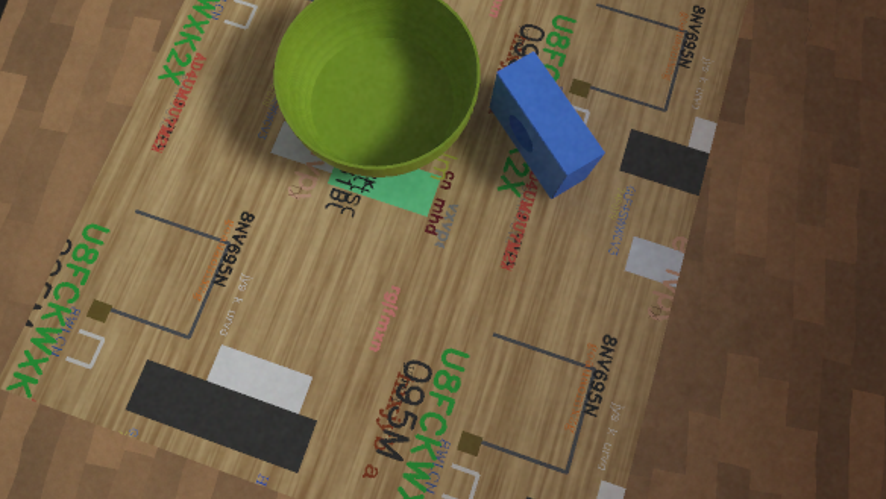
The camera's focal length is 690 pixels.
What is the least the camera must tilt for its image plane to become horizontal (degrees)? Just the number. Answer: 11
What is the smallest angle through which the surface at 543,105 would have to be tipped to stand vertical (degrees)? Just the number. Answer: 90
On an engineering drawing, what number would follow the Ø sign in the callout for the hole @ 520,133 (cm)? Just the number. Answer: 2.2
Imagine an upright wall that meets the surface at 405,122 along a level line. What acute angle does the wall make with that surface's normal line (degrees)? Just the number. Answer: 0
